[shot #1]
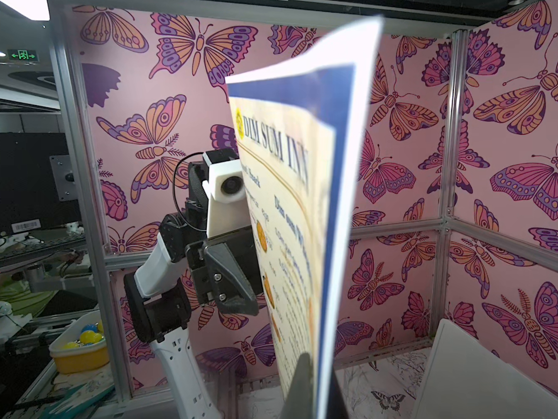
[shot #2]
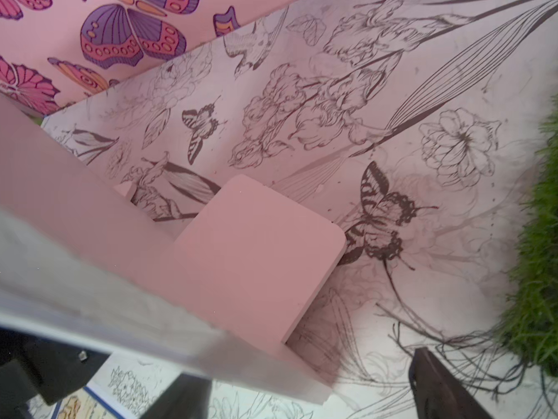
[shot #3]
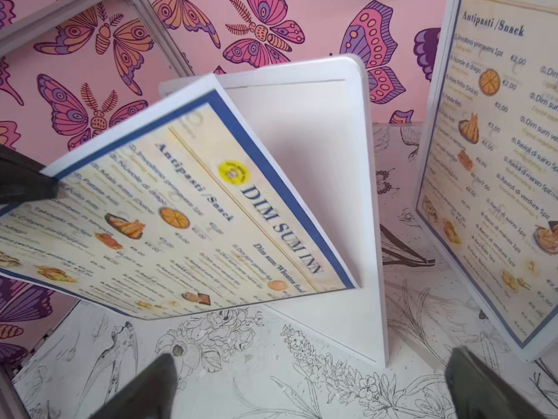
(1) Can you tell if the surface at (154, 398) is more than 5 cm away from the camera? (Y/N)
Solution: Y.
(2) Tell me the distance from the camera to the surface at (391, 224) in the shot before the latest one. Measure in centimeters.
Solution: 20.6
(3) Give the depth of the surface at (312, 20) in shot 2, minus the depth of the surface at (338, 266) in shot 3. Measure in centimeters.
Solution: 12.5
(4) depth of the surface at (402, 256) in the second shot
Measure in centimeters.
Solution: 19.4
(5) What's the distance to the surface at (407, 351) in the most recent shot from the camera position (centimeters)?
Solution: 31.3
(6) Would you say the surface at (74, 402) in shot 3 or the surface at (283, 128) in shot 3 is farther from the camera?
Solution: surface at (74, 402) in shot 3
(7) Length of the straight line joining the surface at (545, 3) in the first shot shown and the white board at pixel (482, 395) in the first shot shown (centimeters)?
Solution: 79.2
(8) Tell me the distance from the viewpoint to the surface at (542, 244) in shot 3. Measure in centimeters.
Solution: 20.6
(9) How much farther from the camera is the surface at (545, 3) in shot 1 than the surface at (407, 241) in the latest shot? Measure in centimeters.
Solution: 16.8
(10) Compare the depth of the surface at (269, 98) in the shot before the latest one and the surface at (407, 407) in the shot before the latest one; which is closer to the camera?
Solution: surface at (407, 407) in the shot before the latest one
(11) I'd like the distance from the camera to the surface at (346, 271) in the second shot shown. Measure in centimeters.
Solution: 21.3
